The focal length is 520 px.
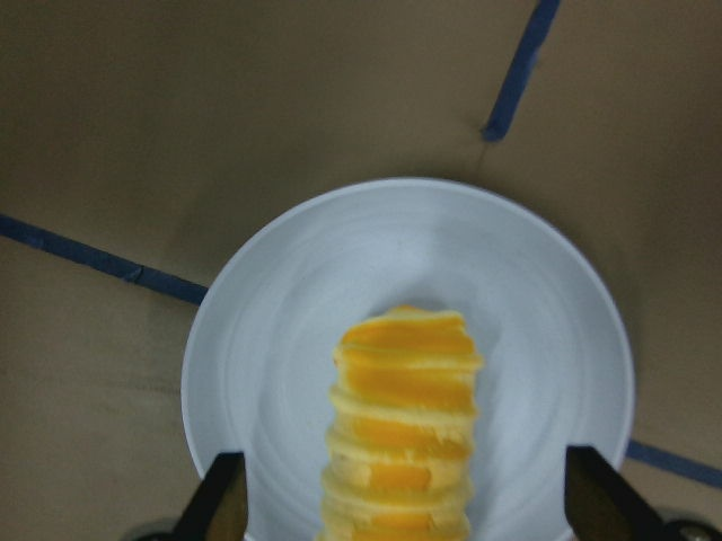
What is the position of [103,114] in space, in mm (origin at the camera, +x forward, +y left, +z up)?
(242, 120, 72)

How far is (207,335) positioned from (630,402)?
0.616 feet

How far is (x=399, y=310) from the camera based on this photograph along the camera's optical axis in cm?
23.1

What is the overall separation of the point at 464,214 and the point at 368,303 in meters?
0.061

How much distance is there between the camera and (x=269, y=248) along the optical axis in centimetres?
23.2

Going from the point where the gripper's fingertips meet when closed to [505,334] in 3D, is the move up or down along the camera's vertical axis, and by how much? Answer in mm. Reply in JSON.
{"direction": "up", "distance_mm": 27}

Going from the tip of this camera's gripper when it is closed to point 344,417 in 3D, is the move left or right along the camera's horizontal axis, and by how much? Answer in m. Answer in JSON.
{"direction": "left", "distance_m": 0.019}

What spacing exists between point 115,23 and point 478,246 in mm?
193

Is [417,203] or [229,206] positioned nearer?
[417,203]

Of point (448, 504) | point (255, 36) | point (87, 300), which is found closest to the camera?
point (448, 504)

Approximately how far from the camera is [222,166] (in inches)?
9.62

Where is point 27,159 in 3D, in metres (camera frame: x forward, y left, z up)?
(0.247, 0.159, 0.053)

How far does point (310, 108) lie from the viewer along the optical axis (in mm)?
239

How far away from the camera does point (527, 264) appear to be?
23.5cm

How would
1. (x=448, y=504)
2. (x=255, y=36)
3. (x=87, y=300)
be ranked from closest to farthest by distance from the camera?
1. (x=448, y=504)
2. (x=255, y=36)
3. (x=87, y=300)

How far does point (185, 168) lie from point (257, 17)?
0.247 feet

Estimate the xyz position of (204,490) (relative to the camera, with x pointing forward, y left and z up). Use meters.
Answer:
(0.123, 0.037, -0.052)

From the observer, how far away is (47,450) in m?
0.270

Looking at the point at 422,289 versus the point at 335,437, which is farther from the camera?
the point at 422,289

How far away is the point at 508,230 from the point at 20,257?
23.1cm

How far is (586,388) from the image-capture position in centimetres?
24.0

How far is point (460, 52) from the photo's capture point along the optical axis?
9.15 inches

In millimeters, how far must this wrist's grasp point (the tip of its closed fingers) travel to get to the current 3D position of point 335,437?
63

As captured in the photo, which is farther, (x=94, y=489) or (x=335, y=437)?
(x=94, y=489)

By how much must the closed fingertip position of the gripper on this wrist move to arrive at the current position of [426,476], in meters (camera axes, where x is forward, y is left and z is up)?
(0.049, -0.014, -0.025)

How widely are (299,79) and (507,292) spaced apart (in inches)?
5.36

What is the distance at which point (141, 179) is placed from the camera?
0.809 ft
